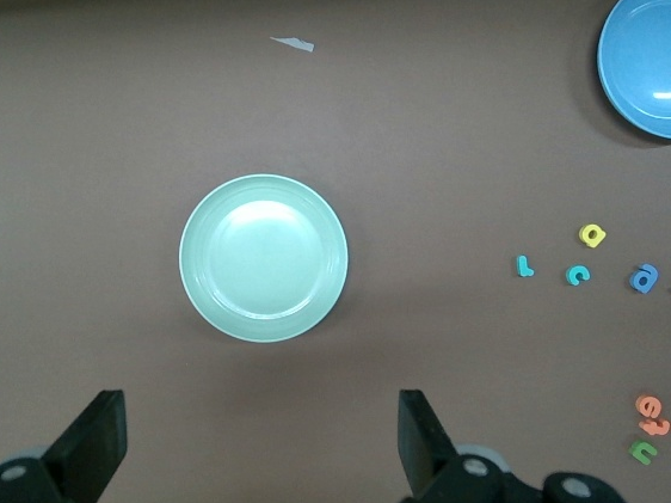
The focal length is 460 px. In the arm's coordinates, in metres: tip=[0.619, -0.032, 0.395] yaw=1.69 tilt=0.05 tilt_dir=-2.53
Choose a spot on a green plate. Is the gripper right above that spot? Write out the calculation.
Green plate: at (263, 244)
Going straight down, the gripper lands at: (293, 263)
Offset right in the image ≈ -0.036 m
Offset up in the image ≈ 0.024 m
Image right, in the arm's axes = (cos(yaw), sin(yaw)) = (cos(1.69), sin(1.69)) = (-0.119, 0.993)
Image up, in the arm's axes = (-sin(yaw), cos(yaw)) = (-0.993, -0.119)
Move = offset right × image right + offset up × image up = -0.036 × (-0.119, 0.993) + 0.024 × (-0.993, -0.119) = (-0.020, -0.039) m
New position = tip + move = (0.619, -0.032) + (-0.020, -0.039) = (0.599, -0.071) m
Length of the move = √((-0.020)² + (-0.039)²) = 0.044 m
Lined up (within 0.02 m)? 0.044 ≥ 0.02, so no
